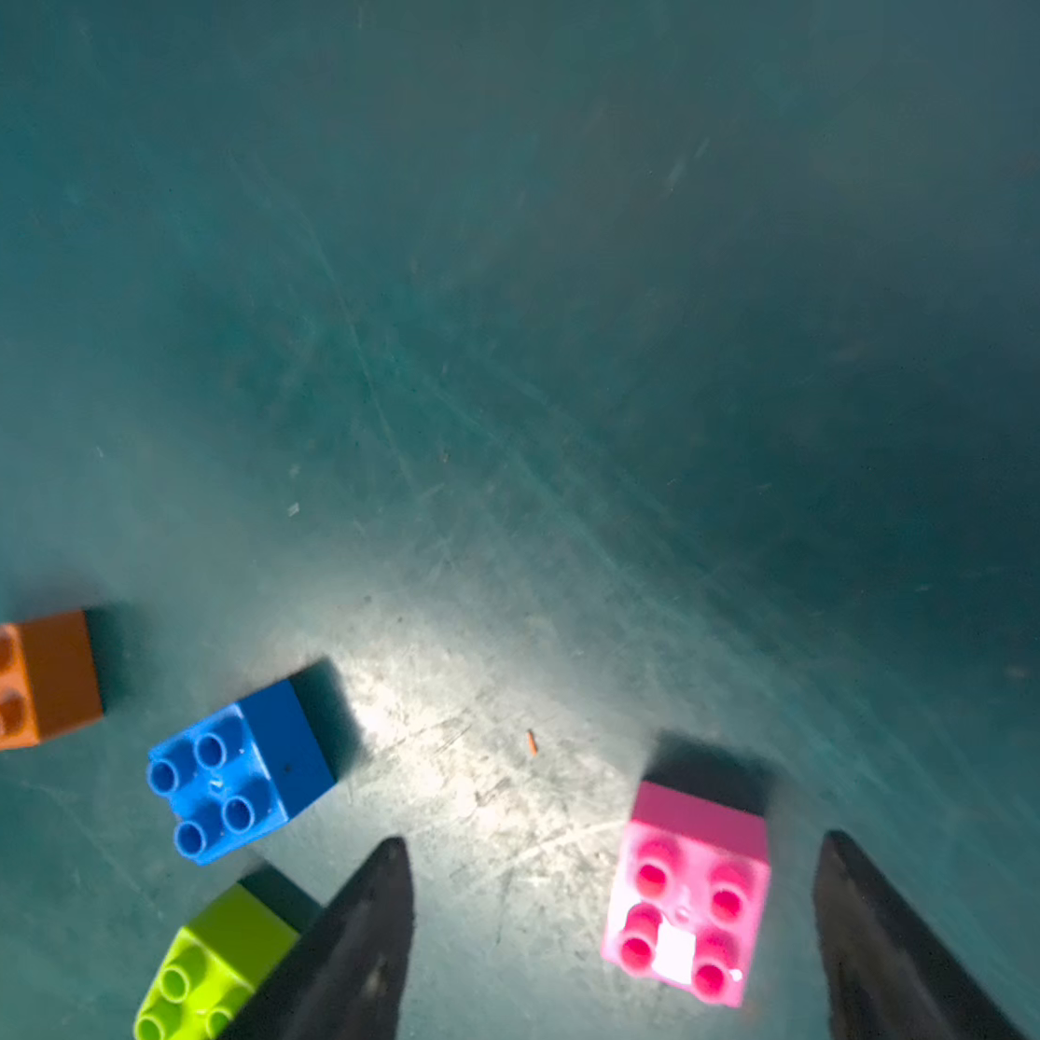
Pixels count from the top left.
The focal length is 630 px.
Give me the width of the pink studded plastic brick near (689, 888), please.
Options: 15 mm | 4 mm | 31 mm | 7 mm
31 mm
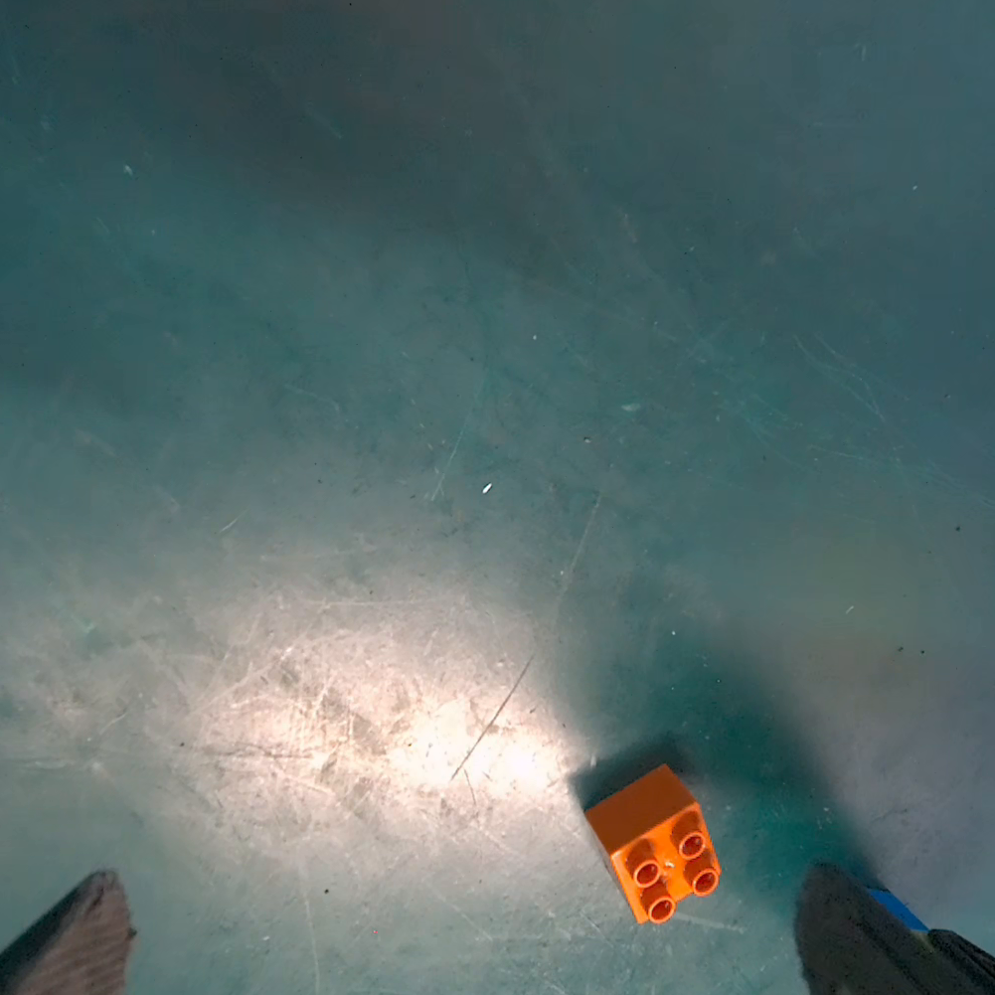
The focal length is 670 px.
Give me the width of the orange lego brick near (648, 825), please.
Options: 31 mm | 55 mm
31 mm
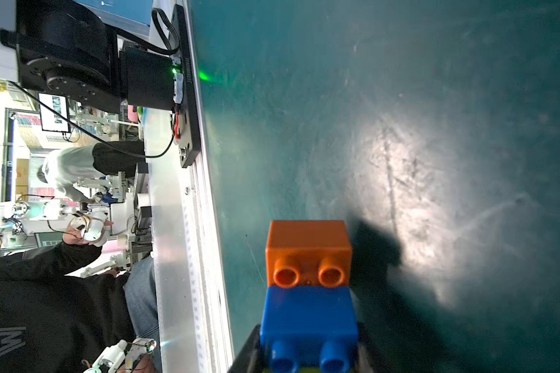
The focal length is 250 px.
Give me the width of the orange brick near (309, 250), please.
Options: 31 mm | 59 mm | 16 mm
31 mm
